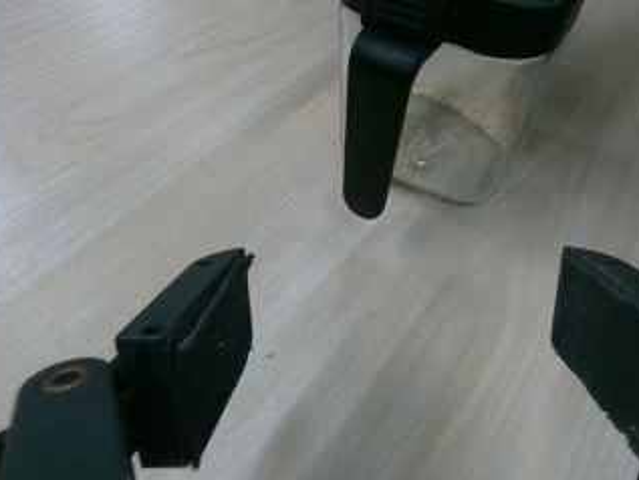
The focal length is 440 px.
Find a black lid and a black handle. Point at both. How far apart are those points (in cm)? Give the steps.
Black lid: at (508, 29), depth ≈ 11.5 cm
Black handle: at (406, 25), depth ≈ 11.3 cm
Offset across the image ≈ 2.7 cm
Depth offset = 11.5 − 11.3 = 0.2 cm
Total distance = √(offset across the image² + depth offset²) = √(2.7² + 0.2²) = 2.7 cm
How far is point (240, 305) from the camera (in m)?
0.092
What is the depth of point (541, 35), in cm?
11.7
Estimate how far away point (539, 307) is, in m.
0.153
